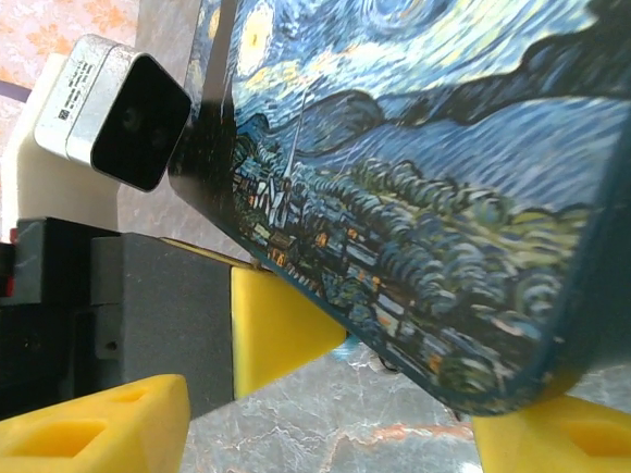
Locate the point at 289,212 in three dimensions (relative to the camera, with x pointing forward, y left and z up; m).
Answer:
(0.101, 0.006, 0.006)

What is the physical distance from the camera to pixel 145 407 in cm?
7.7

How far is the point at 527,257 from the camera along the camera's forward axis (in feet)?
0.172

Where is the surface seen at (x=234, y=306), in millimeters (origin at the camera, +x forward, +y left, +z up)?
(112, 21, -18)

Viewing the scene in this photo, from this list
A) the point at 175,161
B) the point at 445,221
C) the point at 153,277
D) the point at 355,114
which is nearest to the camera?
the point at 445,221

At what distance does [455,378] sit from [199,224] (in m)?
0.312

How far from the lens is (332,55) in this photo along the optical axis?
0.304ft

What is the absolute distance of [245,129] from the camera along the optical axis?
4.96 inches

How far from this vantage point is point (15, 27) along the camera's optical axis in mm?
590

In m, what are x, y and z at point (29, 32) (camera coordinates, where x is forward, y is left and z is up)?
(0.599, 0.397, 0.284)

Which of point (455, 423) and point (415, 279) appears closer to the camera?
point (415, 279)

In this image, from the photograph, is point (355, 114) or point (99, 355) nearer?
point (355, 114)

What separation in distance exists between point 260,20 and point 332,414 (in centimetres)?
16.6

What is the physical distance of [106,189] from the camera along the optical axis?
0.166 m

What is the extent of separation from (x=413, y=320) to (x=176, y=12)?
1.641 feet

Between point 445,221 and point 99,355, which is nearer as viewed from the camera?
point 445,221

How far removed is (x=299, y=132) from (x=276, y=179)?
0.045 ft

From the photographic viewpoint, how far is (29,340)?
0.371 feet

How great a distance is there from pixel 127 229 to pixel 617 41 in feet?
1.832

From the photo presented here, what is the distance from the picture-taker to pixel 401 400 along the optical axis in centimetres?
16.7

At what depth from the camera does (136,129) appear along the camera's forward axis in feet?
0.494

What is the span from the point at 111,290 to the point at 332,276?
70 mm

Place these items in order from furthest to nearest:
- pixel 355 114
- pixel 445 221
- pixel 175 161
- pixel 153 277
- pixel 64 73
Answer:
pixel 175 161, pixel 64 73, pixel 153 277, pixel 355 114, pixel 445 221
